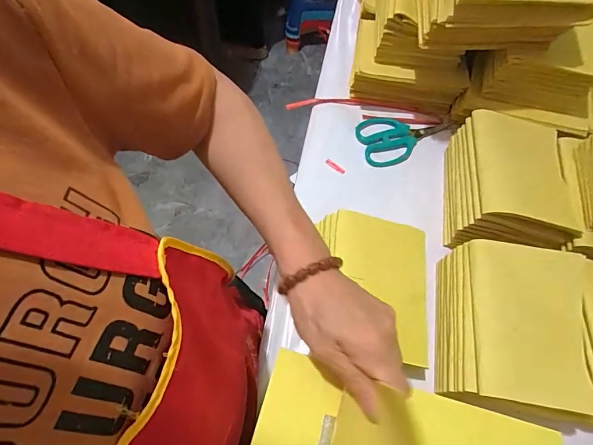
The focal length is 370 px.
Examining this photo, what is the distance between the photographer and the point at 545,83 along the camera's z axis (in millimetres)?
485

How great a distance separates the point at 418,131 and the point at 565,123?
0.193m

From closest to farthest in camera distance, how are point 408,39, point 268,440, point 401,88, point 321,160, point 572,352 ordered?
point 268,440, point 572,352, point 408,39, point 401,88, point 321,160

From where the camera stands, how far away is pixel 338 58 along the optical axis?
30.13 inches

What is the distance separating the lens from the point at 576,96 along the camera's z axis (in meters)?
0.489

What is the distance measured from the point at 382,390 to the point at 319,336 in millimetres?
52

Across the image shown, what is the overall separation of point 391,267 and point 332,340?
20.3 centimetres

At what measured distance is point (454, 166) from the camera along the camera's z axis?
508 mm

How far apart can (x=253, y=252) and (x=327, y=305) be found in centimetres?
119.2

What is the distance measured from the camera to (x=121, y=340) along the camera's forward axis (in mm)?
173

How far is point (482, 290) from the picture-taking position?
1.379 ft

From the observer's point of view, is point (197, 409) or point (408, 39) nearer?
point (197, 409)

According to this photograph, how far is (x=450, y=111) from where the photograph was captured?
1.958 feet

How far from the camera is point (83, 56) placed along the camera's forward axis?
0.195 m

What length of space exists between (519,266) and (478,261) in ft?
0.132

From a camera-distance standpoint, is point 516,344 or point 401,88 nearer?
point 516,344

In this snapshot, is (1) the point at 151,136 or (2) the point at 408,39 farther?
(2) the point at 408,39

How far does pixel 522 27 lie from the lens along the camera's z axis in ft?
1.369

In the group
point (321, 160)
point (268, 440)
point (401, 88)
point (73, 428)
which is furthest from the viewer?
point (321, 160)

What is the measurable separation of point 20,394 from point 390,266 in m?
0.363

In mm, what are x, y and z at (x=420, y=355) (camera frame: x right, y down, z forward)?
(134, 143, 401)

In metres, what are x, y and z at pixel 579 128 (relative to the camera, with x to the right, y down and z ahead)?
(0.382, -0.127, 0.504)

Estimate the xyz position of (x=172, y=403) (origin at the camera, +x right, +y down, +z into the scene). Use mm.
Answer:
(-65, 95, 192)
